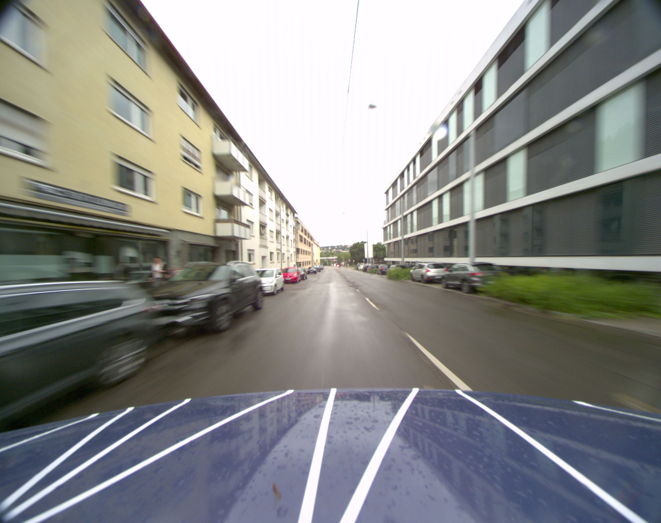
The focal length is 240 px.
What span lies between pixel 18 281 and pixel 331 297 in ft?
32.9

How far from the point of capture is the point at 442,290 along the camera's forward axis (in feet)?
47.1

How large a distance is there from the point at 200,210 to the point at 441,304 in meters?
14.1

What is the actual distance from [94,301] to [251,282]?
204 inches

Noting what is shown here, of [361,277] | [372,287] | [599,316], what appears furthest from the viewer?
[361,277]

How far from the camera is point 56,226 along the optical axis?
274 inches

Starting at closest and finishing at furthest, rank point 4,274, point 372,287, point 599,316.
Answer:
point 4,274, point 599,316, point 372,287

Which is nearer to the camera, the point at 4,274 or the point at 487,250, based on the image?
the point at 4,274

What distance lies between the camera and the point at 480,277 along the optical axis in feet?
37.2

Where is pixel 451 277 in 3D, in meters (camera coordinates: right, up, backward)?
(6.97, -0.96, -13.94)

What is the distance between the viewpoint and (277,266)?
34190 mm

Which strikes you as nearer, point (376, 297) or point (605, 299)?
point (605, 299)

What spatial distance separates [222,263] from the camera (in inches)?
680

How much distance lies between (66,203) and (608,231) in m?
19.8

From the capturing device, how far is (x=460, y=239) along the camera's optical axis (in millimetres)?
22230

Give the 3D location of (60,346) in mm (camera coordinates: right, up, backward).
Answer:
(-2976, -934, -2703)

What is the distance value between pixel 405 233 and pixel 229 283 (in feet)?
114

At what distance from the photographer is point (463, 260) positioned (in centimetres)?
2115

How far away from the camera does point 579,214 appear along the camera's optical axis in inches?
449

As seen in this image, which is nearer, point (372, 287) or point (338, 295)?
point (338, 295)

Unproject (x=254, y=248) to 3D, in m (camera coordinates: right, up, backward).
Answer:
(-7.59, 1.30, -24.44)

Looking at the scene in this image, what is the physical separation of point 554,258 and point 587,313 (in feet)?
25.5

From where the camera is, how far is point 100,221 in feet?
27.1
